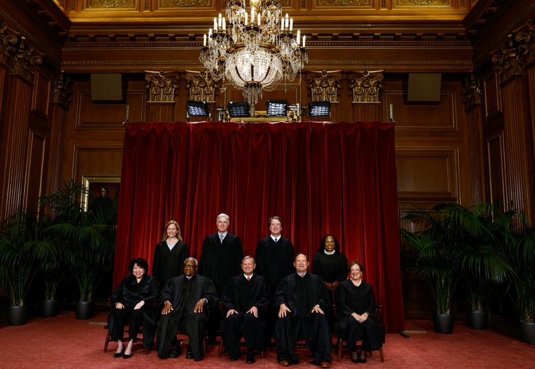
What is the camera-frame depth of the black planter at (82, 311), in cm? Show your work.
Edges: (84, 301), (84, 319)
Actual span parallel to the image plane ≈ 28.2 cm
Span in pixels = 319 - 301 = 18 px
Focal length ≈ 420 px
Distance from the camera = focal length * actual span / span in pixels = 420 * 28.2 / 18 = 658.0 cm
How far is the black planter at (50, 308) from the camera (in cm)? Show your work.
Edges: (50, 299), (50, 317)
Actual span parallel to the image plane ≈ 27.3 cm
Span in pixels = 317 - 299 = 18 px
Distance from the camera = focal length * actual span / span in pixels = 420 * 27.3 / 18 = 637.0 cm
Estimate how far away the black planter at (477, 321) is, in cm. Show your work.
Edges: (467, 320), (487, 320)
Actual span parallel to the image plane ≈ 28.4 cm
Span in pixels = 487 - 467 = 20 px
Distance from the camera = focal length * actual span / span in pixels = 420 * 28.4 / 20 = 596.4 cm
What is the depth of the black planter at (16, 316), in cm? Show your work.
Edges: (16, 305), (16, 325)
Actual span parallel to the image plane ≈ 28.0 cm
Span in pixels = 325 - 305 = 20 px
Distance from the camera = focal length * actual span / span in pixels = 420 * 28.0 / 20 = 588.0 cm
